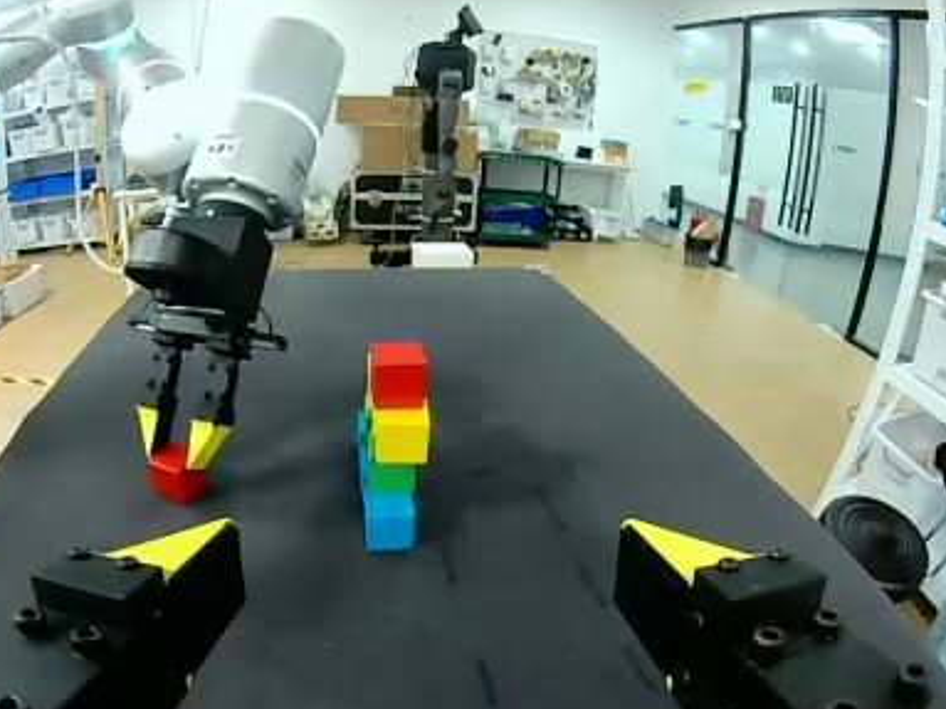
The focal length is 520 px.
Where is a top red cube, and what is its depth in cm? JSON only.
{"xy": [396, 361], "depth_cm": 29.7}
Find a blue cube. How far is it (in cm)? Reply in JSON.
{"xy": [391, 512], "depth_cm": 30.7}
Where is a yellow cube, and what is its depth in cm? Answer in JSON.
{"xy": [401, 431], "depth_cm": 29.4}
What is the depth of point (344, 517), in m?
0.338
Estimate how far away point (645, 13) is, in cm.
414.1
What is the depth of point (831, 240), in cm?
297.9
